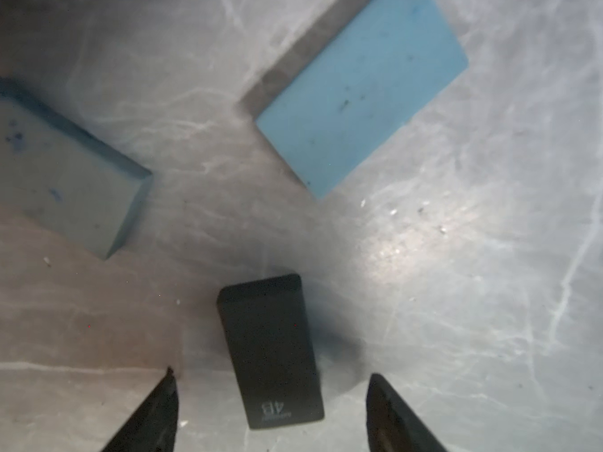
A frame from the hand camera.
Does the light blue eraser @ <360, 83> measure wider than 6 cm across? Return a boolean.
false
